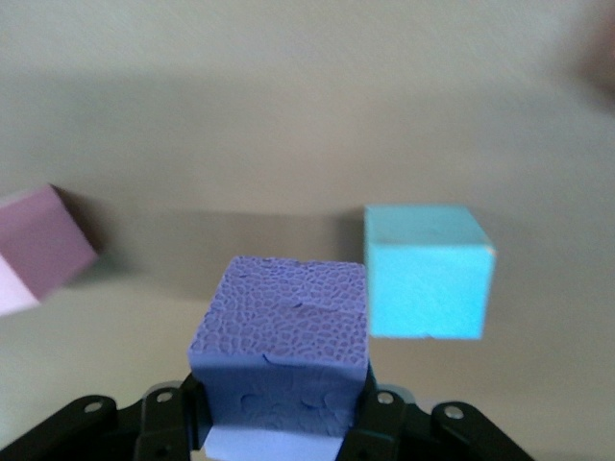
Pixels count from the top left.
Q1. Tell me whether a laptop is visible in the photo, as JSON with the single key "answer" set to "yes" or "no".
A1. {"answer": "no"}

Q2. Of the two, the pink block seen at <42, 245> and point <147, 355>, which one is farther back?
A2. point <147, 355>

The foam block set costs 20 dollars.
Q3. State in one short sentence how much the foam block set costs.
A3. The foam block set costs 20 dollars.

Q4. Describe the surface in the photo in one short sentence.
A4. It is a plain, pale beige-grey surface with soft shadows across it.

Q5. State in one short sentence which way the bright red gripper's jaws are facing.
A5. The gripper isn't bright red but black, and its jaws face inward from either side.

